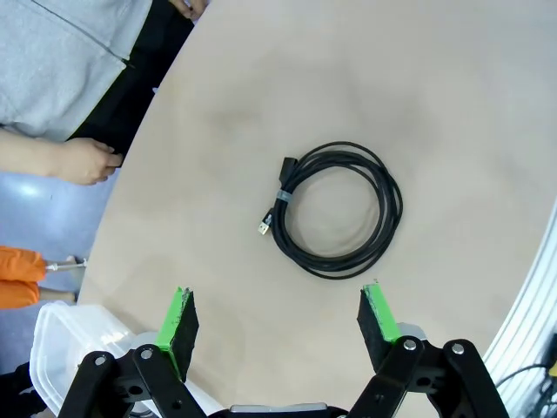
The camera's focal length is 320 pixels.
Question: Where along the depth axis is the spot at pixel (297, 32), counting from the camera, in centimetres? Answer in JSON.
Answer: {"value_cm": 39.7}

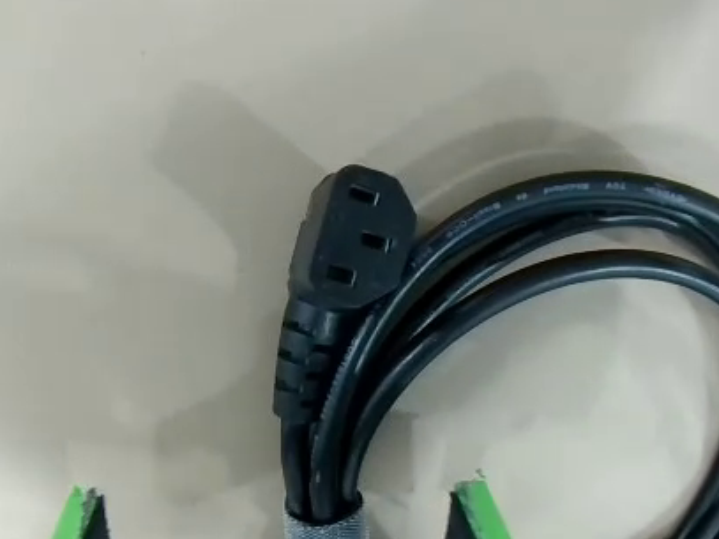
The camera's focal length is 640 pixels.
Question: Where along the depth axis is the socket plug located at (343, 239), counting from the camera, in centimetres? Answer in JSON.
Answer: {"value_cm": 12.5}

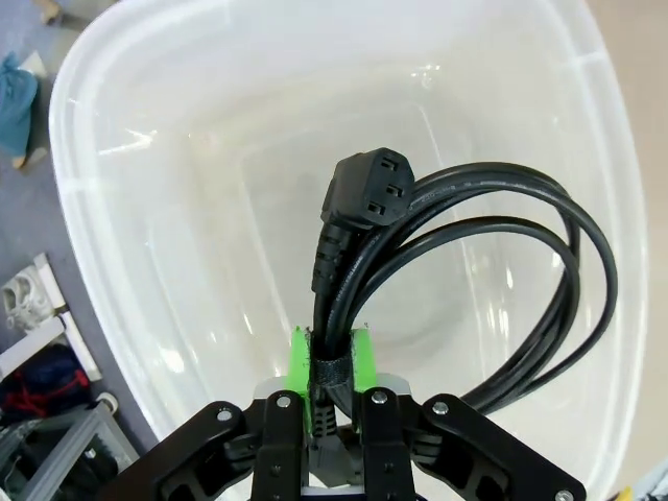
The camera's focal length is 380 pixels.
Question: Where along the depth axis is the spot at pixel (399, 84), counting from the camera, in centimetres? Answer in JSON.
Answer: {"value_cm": 21.3}

